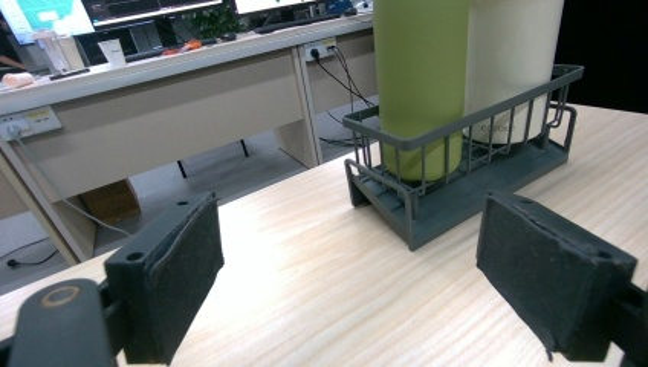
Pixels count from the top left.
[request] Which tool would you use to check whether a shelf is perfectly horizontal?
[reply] A spirit level.
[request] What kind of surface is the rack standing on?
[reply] It stands on a light-coloured tabletop with a wood-grain pattern.
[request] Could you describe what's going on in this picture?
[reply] Two dark gripper jaws are held open over a light wood-grain table. Beyond them, a dark grey wire rack holds a green cylindrical container and a whitish one. In the background are more desks with monitors, cables and power sockets.
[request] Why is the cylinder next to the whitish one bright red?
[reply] It isn't red; it's green.
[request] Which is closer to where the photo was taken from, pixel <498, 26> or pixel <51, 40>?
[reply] pixel <498, 26>
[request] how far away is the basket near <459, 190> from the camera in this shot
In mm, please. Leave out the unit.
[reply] 325
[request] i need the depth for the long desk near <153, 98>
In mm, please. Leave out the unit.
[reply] 1342
